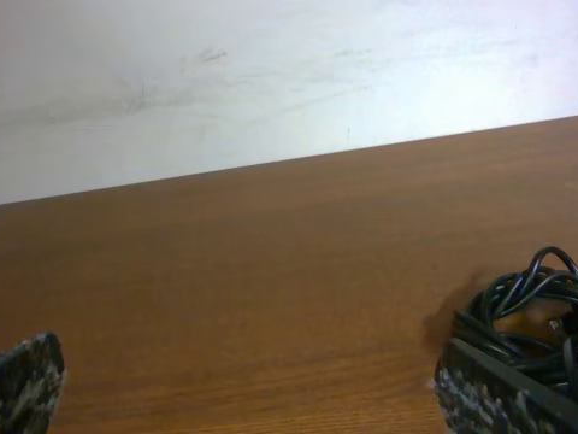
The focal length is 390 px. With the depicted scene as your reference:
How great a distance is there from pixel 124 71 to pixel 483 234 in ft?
1.63

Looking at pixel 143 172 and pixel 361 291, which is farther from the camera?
pixel 143 172

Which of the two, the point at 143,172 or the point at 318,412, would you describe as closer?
the point at 318,412

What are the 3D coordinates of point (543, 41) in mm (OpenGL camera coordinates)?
(355, 246, -574)

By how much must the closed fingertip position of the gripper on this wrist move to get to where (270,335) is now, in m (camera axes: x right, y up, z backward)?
(-0.007, -0.063, -0.223)

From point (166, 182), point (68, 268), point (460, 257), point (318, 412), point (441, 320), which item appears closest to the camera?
point (318, 412)

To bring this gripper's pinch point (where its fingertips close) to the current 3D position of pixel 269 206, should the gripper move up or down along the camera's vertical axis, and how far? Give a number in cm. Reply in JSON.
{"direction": "up", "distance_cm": 4.7}

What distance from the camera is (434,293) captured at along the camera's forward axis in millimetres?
341

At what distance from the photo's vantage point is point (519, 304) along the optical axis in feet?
0.99

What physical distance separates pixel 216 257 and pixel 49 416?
333 mm

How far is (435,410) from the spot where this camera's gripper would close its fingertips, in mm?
207

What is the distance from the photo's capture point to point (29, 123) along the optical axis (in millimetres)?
554

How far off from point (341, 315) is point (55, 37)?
515 millimetres

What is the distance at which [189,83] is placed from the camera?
1.805 feet

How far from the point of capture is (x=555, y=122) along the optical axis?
2.045ft

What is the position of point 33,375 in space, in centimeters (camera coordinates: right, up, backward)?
(-5.4, -3.3, -7.7)

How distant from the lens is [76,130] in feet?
1.86

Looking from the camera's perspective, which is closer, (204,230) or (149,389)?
(149,389)

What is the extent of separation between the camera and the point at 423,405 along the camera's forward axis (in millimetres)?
257

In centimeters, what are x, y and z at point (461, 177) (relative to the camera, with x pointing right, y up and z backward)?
(21.5, 4.9, -50.7)

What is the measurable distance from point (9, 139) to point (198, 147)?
0.29m

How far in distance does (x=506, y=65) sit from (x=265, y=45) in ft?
1.14

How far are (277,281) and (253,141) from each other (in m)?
0.29

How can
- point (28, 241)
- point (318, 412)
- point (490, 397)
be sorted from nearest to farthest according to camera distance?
point (490, 397)
point (318, 412)
point (28, 241)

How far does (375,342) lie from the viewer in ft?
0.99

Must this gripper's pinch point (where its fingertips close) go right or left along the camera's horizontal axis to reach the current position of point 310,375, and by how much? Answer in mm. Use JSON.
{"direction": "right", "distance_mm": 23}

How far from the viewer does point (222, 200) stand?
1.733 ft
